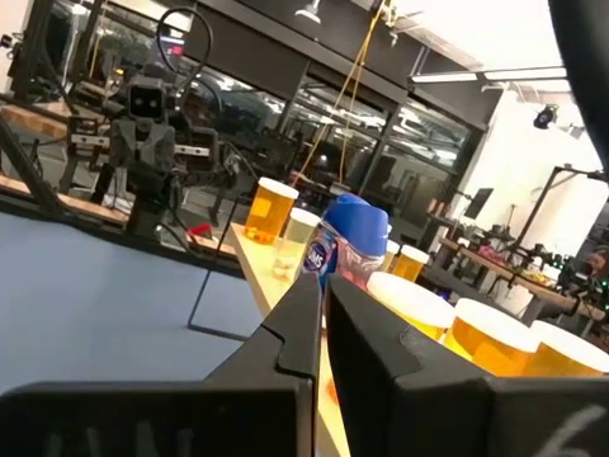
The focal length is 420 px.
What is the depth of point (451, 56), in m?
4.052
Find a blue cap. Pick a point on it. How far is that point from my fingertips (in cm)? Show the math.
Where the fingertips would meet: at (331, 298), depth: about 10.9 cm
Blue cap: at (359, 221), depth: about 29.6 cm
Forward = object depth - fingertip depth = 29.6 - 10.9 = 18.7 cm
Right of the fingertips: about 3.9 cm
Down from the fingertips: about -2.3 cm
Straight-line distance = sqrt(forward^2 + right^2 + down^2) = sqrt(18.7^2 + 3.9^2 + (-2.3)^2) = 19.2 cm
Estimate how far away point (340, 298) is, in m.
0.090
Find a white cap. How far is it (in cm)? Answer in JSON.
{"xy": [576, 348], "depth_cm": 25.6}
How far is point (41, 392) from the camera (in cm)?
3.4
